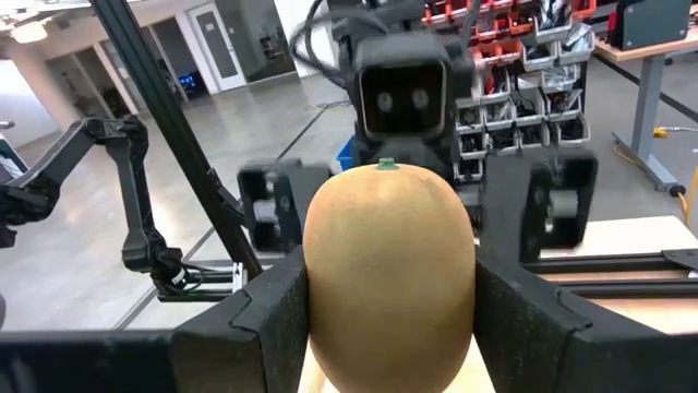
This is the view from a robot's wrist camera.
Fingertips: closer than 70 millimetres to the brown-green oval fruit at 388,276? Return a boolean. true
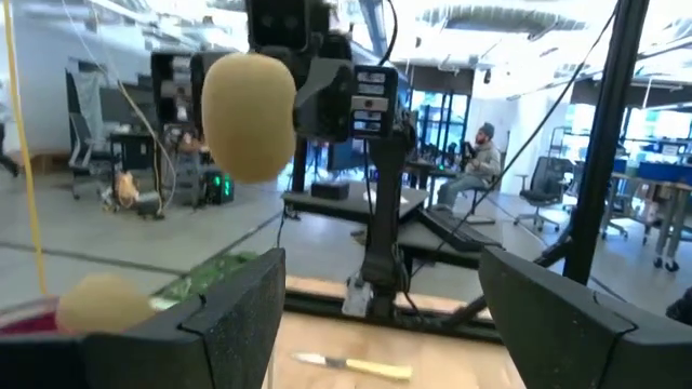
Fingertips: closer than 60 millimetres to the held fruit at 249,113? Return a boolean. false
